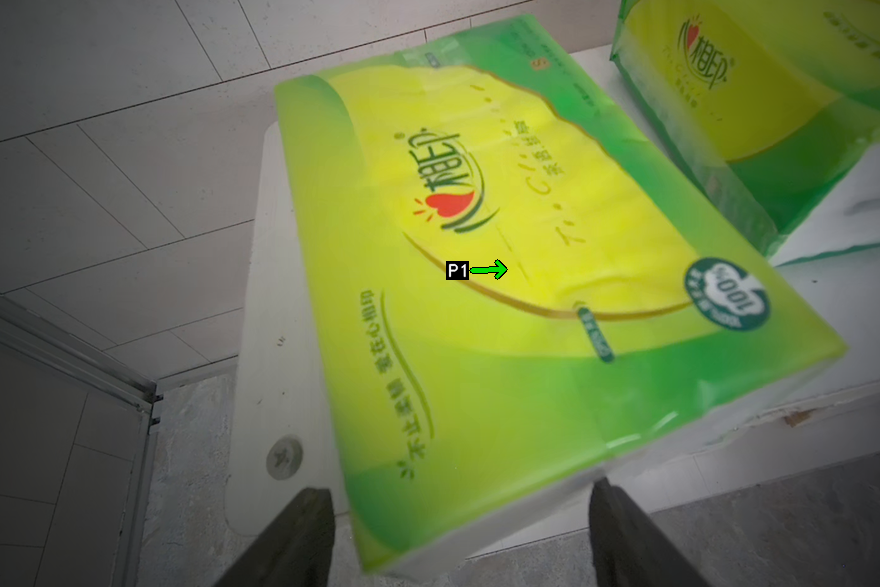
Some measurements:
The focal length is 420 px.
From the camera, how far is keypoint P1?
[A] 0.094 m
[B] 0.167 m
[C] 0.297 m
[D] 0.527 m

[A]

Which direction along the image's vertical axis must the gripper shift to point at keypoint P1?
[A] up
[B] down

[A]

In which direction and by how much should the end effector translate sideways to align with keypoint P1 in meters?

0.009 m right

